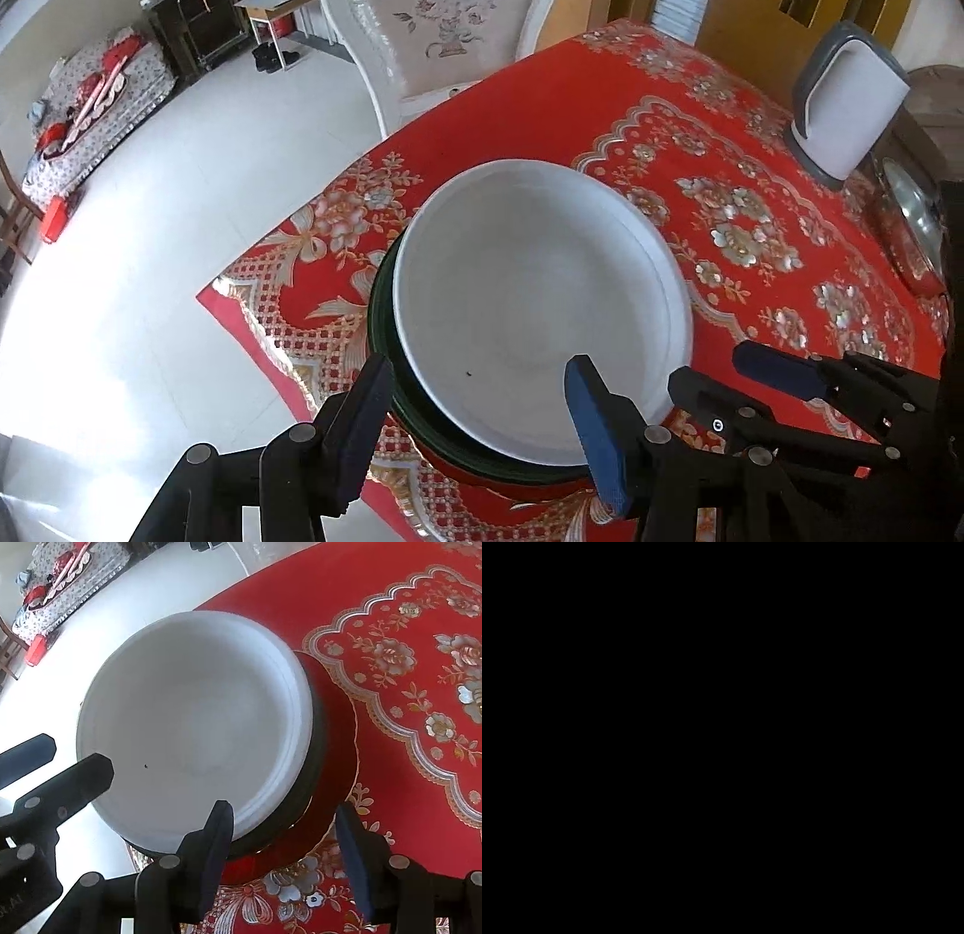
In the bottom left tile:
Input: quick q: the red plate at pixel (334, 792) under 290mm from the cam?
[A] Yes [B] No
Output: [A] Yes
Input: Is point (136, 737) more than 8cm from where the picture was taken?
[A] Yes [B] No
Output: [A] Yes
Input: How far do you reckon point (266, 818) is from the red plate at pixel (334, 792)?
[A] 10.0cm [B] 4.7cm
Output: [B] 4.7cm
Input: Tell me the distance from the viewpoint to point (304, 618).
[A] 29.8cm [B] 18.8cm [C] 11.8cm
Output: [A] 29.8cm
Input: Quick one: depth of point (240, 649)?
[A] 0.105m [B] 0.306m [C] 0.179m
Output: [C] 0.179m
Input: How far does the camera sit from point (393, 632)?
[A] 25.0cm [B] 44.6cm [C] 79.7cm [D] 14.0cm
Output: [A] 25.0cm
